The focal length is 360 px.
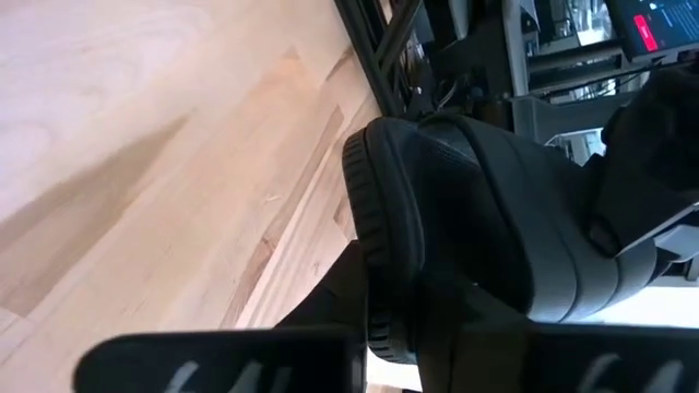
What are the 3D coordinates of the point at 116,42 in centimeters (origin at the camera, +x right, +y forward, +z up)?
(-11.5, 16.8, 7.3)

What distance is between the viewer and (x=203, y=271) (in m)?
0.200

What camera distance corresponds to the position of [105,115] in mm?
161

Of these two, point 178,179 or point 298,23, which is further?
point 298,23

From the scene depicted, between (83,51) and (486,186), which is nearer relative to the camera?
(486,186)

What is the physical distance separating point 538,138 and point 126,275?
1.364 ft

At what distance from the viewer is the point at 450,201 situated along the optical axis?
12.0 cm

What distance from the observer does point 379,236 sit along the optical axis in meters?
0.091

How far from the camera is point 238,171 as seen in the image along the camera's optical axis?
22.9 cm

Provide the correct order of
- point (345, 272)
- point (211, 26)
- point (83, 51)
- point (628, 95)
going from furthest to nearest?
point (628, 95)
point (211, 26)
point (83, 51)
point (345, 272)

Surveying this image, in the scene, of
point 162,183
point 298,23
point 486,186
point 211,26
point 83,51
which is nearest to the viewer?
point 486,186

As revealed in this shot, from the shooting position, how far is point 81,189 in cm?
15.0

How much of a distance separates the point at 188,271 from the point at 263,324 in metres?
0.071

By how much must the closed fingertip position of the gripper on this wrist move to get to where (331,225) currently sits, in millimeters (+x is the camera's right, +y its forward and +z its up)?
(-34, 211, -7)

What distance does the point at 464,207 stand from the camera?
0.396 feet

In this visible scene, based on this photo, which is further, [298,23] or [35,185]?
[298,23]

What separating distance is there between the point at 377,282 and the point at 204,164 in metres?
0.156

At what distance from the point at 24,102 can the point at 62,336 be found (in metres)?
0.093

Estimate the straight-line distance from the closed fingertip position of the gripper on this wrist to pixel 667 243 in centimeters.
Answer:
11.8

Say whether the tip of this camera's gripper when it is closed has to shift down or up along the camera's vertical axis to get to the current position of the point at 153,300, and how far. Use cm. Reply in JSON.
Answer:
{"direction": "down", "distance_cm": 3.2}

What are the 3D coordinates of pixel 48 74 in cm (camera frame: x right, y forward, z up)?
(-12.5, 14.3, 4.9)

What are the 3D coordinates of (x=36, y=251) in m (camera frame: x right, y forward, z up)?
(-0.123, 0.135, -0.021)

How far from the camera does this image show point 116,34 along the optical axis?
16.8cm

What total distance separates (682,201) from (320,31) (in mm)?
298

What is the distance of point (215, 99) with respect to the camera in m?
0.217

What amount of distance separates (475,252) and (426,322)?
1.92 inches

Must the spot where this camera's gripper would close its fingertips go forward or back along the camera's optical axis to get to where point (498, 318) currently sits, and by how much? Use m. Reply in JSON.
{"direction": "back", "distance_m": 0.047}
